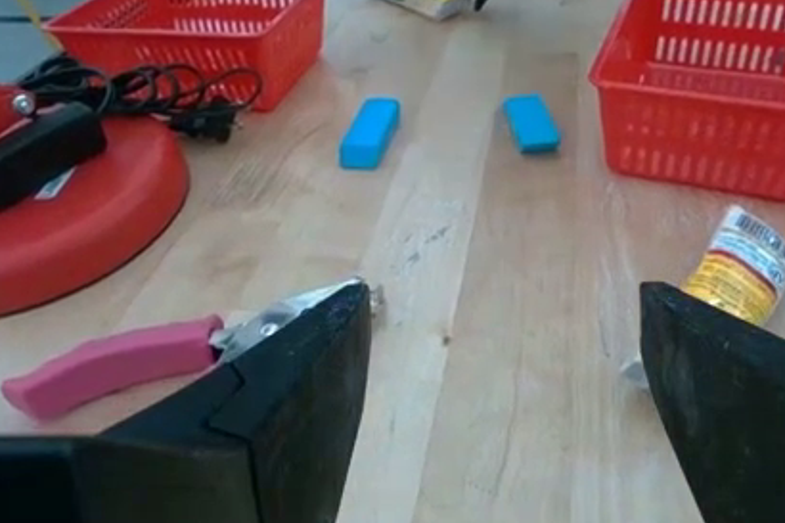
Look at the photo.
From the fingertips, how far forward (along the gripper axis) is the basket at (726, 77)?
0.291 metres.

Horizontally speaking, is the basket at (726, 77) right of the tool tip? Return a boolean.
True

